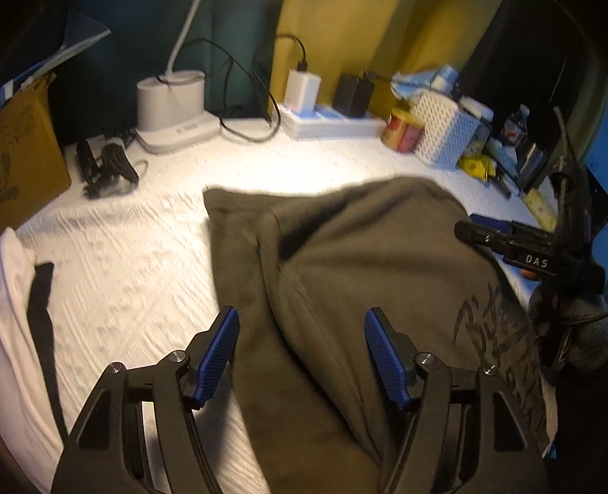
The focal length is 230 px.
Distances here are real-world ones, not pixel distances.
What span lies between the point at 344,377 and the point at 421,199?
0.611ft

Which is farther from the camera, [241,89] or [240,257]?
[241,89]

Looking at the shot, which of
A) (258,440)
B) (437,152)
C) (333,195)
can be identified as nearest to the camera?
(258,440)

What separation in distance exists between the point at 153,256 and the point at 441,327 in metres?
0.20

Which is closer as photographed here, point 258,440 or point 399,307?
point 258,440

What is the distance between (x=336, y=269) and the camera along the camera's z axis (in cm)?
14.6

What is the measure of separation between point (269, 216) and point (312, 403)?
11.4 centimetres

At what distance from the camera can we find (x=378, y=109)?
13.59 inches

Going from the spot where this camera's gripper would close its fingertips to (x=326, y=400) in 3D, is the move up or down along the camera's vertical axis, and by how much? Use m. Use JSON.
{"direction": "down", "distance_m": 0.043}

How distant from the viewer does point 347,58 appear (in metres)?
0.24

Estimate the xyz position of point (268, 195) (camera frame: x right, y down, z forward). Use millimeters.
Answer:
(-26, -43, 176)

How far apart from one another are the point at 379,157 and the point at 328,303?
0.819 ft

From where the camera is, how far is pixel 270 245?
140 millimetres

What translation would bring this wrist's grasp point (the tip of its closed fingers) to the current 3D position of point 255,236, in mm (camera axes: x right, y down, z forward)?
(-29, -44, 18)

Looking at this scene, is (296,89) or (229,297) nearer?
(229,297)

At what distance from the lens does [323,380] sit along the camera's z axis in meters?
0.10

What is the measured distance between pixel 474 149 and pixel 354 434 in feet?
1.57

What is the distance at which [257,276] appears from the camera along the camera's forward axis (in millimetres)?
137

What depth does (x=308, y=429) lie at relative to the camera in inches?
3.64

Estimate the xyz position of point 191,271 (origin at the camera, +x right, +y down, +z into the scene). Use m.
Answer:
(-0.070, 0.013, 0.136)

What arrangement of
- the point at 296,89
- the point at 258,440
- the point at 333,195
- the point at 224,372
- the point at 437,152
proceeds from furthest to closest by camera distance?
the point at 437,152 > the point at 296,89 > the point at 333,195 > the point at 224,372 > the point at 258,440

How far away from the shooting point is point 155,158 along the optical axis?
7.73 inches

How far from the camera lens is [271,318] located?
12.5 cm

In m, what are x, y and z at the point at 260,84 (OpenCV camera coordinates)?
(-0.057, -0.232, 0.260)

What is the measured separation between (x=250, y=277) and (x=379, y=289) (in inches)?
3.18

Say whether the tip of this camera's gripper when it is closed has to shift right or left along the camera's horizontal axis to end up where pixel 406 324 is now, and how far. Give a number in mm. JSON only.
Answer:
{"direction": "right", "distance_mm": 64}

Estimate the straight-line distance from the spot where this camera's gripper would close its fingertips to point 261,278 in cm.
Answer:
3.1
